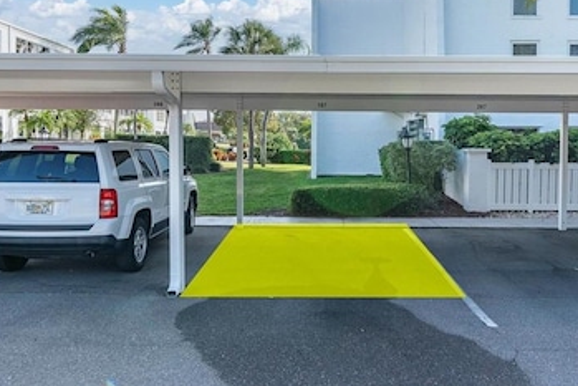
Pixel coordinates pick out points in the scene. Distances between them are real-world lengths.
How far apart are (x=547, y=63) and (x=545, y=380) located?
3.31 m

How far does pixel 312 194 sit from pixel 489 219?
3889 mm

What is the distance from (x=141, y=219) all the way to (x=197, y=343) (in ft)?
10.1

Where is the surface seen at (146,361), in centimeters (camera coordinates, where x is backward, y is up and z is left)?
(-448, -133, 112)

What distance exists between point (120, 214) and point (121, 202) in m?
0.15

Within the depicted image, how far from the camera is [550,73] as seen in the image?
217 inches

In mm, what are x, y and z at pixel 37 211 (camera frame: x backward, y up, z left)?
(-6567, -187, 2934)

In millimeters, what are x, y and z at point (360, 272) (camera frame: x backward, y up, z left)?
(-7101, -1046, -968)

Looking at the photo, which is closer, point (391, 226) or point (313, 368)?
point (313, 368)

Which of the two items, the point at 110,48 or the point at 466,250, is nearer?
the point at 466,250

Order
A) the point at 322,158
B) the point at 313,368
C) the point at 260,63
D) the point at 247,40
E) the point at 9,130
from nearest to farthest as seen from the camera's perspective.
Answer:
the point at 313,368 → the point at 260,63 → the point at 322,158 → the point at 247,40 → the point at 9,130

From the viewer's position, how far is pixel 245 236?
971 centimetres

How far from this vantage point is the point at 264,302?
592 cm

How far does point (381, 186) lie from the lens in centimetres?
1182

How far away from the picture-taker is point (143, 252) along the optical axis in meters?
7.54

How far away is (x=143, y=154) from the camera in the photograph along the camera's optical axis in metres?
8.09

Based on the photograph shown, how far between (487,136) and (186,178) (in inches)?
287

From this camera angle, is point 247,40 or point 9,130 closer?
point 247,40

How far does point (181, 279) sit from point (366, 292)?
2.15m

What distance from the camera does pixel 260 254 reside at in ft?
27.1

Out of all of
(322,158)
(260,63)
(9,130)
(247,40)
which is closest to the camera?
(260,63)

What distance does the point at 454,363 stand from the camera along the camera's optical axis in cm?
427

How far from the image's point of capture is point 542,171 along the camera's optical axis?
11.7 m
